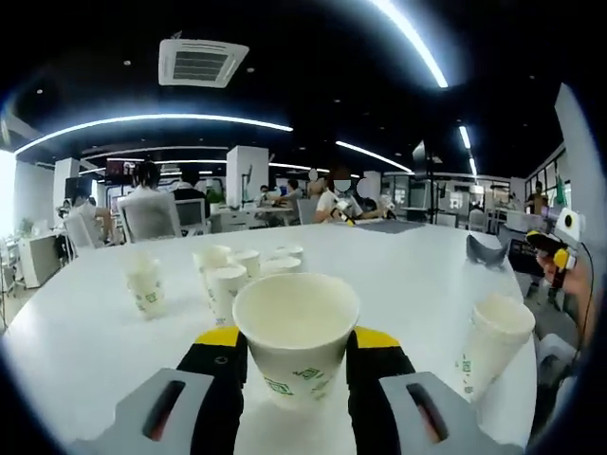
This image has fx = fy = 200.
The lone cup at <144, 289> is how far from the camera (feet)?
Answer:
0.7 feet.
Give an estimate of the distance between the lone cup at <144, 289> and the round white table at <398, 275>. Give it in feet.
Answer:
Straight line: 1.7 feet.
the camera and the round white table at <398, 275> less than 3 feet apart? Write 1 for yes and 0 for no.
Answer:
1
